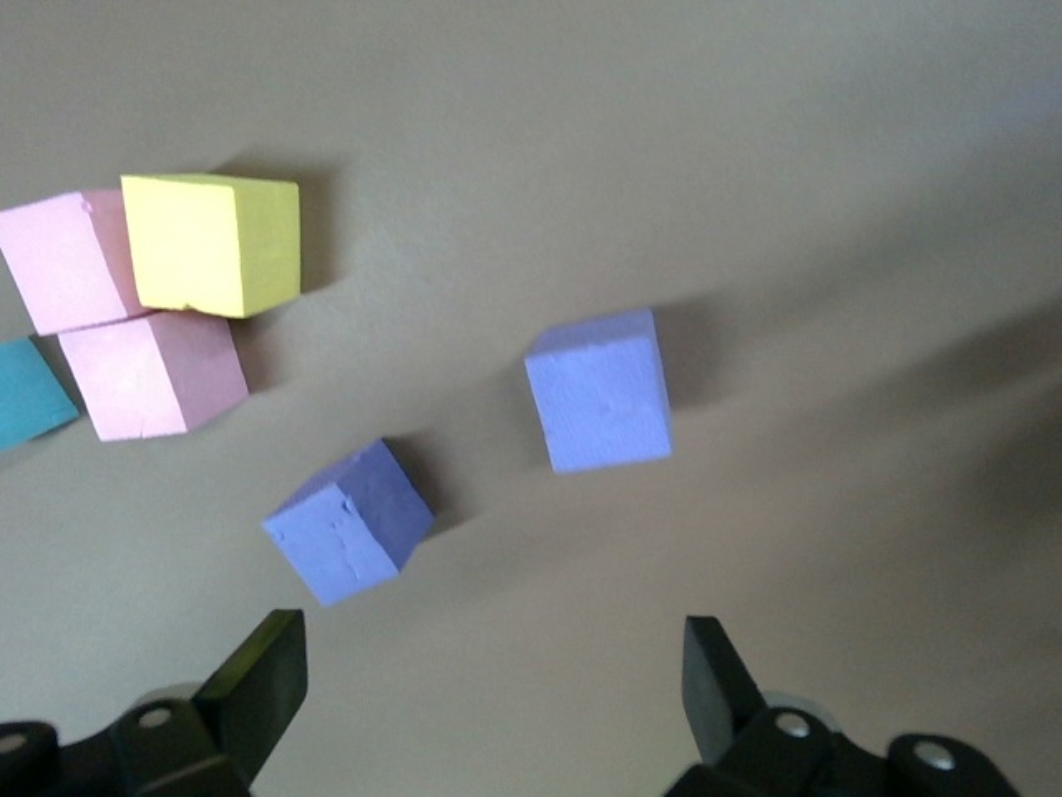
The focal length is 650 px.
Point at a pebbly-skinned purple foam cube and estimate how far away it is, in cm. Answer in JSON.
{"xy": [594, 372], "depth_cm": 29.5}
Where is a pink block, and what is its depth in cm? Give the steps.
Pixel: (63, 244)
Edge pixels: (56, 198), (83, 326)
Apparent size = √((83 − 56)² + (326 − 198)²) = 131 px
Physical size ≈ 6.4 cm
Depth = focal length × physical size ÷ apparent size = 650 × 6.4 ÷ 131 = 31.8 cm
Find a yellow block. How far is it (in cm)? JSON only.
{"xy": [211, 236], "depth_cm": 30.7}
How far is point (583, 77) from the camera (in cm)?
30.8
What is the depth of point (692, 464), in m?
0.365
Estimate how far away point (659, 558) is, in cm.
39.0
